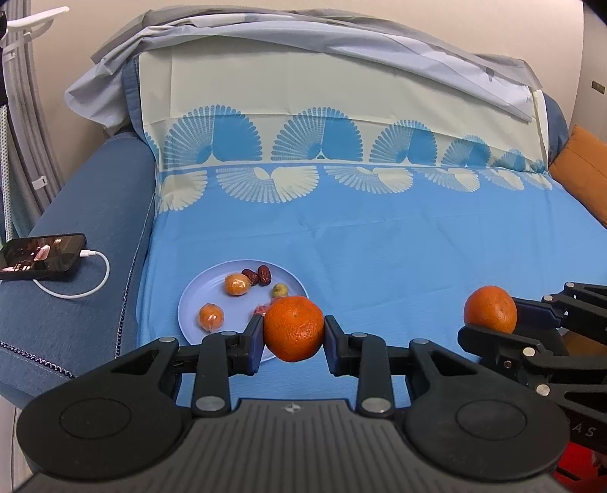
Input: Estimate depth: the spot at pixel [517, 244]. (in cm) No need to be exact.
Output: Close to 59 cm.
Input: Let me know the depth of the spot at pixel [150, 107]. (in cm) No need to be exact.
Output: Roughly 60 cm from the viewpoint.
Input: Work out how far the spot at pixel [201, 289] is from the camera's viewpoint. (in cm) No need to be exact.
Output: I'd say 45 cm.
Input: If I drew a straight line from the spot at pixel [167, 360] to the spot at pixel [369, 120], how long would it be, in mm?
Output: About 852 mm apart.
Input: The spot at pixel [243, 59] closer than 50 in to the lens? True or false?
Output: True
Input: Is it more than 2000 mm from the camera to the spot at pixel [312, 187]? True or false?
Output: False
